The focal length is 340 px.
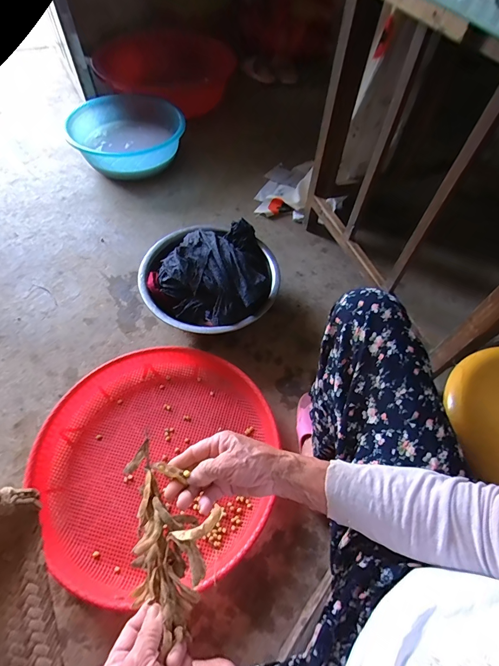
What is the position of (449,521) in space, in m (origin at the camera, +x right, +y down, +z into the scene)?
(0.187, 0.176, 0.320)

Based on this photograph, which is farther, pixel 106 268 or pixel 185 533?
pixel 106 268

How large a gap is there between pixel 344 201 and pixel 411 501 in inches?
37.76

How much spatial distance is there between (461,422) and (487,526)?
21.0cm

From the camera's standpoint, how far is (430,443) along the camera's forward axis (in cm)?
37.5

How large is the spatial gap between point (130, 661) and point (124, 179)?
1.307 m

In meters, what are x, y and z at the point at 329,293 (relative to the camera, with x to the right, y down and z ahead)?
(0.230, -0.114, 0.989)

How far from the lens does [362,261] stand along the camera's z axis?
0.879 m

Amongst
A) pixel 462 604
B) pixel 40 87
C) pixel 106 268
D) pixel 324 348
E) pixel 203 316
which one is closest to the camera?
pixel 462 604

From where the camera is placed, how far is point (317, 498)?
364 mm

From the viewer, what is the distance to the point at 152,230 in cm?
107.7

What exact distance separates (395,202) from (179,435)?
0.955m

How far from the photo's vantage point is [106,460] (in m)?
0.701

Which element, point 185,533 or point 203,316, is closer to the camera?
point 185,533

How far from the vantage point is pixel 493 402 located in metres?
0.517

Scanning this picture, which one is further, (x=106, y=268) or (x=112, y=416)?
(x=106, y=268)

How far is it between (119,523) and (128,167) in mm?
1050

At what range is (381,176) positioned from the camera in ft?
3.456

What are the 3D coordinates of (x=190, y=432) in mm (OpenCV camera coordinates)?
(-125, 211, 732)

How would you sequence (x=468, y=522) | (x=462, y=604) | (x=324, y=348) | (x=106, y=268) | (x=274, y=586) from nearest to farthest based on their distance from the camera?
(x=462, y=604) < (x=468, y=522) < (x=324, y=348) < (x=274, y=586) < (x=106, y=268)

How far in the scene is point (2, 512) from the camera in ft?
1.519

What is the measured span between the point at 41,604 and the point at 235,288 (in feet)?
1.993

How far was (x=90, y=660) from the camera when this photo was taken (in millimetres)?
552
